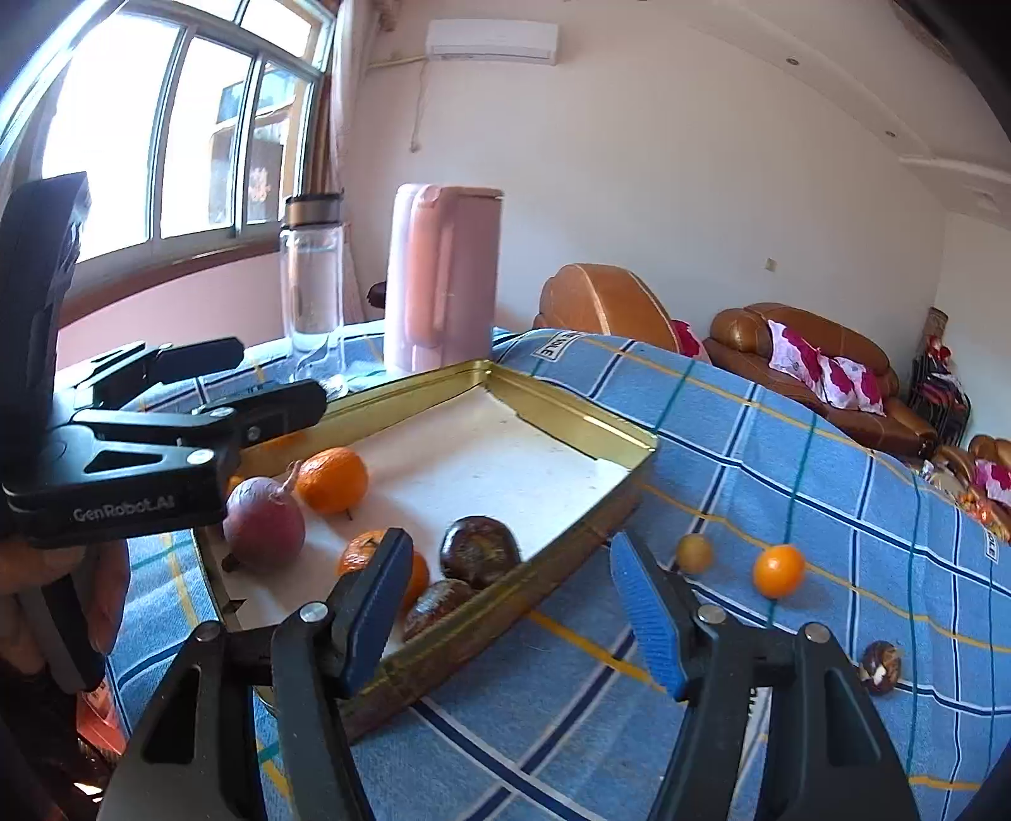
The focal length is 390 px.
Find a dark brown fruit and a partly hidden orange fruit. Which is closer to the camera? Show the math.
Dark brown fruit: at (479, 551), depth ≈ 19.0 cm
Partly hidden orange fruit: at (332, 485), depth ≈ 21.5 cm
Compare the depths: 19.0 < 21.5
Closer to the camera: dark brown fruit
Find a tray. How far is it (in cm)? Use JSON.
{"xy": [500, 417], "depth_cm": 36.1}
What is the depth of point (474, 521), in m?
0.201
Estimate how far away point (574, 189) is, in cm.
204.0
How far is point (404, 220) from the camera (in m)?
0.359
